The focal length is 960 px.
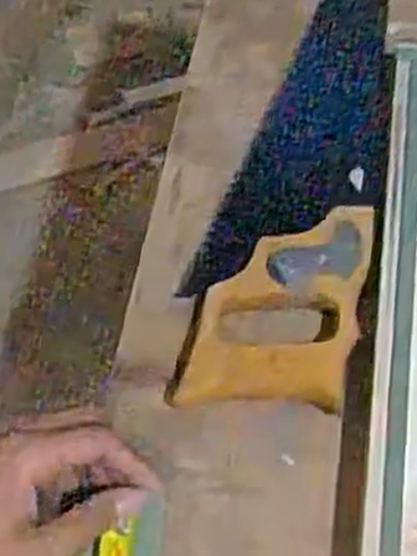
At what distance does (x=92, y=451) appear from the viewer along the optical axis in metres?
0.490

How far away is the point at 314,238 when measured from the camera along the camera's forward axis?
56.2cm

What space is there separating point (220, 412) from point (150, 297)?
0.082 m

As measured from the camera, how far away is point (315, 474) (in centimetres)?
52.2

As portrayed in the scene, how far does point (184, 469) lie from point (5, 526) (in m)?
0.103

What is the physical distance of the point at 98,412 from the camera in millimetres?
502

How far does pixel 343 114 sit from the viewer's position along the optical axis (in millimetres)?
616

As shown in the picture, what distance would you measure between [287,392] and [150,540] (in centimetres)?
11.2

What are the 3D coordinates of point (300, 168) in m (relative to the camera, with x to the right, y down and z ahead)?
(0.059, -0.070, 0.613)

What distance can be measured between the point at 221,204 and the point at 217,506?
0.200 m

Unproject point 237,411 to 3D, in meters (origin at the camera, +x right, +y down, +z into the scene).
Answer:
(0.016, 0.075, 0.537)

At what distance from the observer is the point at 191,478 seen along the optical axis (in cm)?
52.1

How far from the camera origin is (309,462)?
52.5 cm

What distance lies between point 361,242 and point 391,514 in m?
0.155

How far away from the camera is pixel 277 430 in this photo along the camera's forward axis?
0.533 m

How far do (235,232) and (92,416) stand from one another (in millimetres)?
167

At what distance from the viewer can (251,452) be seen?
52.9cm

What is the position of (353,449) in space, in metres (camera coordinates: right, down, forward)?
(0.079, 0.094, 0.523)
